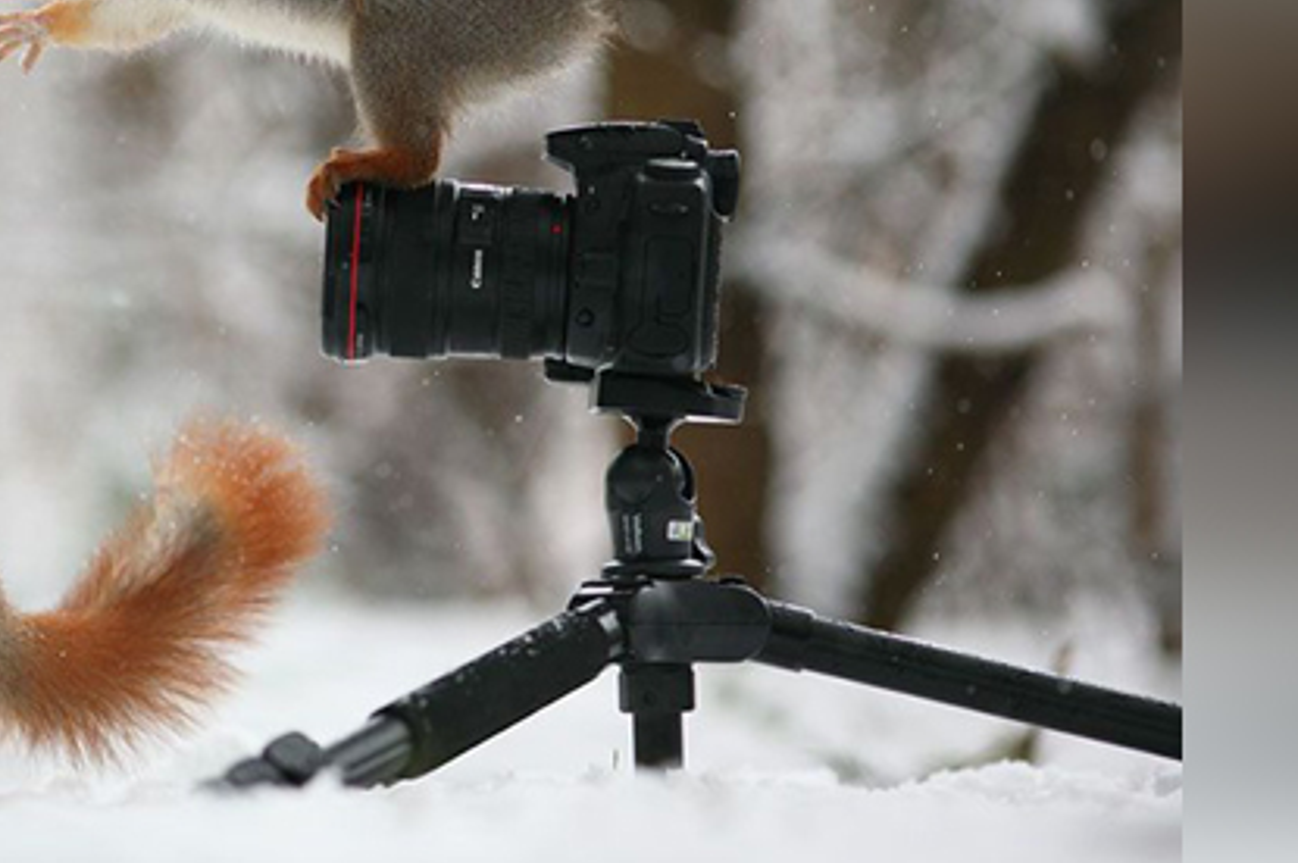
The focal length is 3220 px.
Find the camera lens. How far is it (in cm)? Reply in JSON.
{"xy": [445, 273], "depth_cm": 129.8}
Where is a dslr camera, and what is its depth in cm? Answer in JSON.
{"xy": [542, 261], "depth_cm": 131.1}
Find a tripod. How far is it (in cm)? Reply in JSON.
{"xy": [683, 636], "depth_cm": 132.5}
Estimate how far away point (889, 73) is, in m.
1.896
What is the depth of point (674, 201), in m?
1.305
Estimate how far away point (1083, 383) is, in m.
1.911
